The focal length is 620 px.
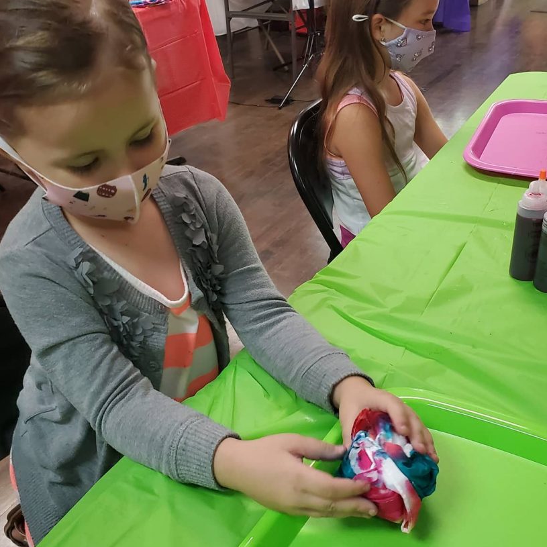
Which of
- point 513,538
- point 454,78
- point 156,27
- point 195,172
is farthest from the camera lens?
point 454,78

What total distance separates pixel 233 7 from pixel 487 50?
190cm

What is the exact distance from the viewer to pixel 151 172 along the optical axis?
69 cm

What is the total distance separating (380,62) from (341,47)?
95 millimetres

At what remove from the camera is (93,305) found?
727mm

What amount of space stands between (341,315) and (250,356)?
5.7 inches

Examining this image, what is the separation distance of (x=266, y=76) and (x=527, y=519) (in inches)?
163

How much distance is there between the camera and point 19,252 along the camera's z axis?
70 centimetres

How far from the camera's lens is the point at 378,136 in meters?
1.40

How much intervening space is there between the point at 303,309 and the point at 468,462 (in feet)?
1.07

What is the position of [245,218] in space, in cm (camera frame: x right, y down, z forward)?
(-11, -23, 261)

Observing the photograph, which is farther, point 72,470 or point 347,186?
point 347,186

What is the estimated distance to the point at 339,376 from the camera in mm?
693

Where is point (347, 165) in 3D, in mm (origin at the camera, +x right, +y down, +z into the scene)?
(167, -241, 1398)

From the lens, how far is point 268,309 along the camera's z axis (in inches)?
32.3

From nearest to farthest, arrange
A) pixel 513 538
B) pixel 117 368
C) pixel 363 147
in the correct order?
1. pixel 513 538
2. pixel 117 368
3. pixel 363 147

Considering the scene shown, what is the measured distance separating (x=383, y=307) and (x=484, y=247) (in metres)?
0.24

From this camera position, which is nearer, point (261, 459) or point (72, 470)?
point (261, 459)

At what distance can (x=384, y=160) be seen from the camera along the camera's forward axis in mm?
1431

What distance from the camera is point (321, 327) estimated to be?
33.0 inches

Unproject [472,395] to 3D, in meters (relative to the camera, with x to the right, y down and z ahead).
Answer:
(0.23, 0.14, 0.71)

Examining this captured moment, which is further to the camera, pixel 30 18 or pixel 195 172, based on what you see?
pixel 195 172

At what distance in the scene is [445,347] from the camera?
0.78 meters
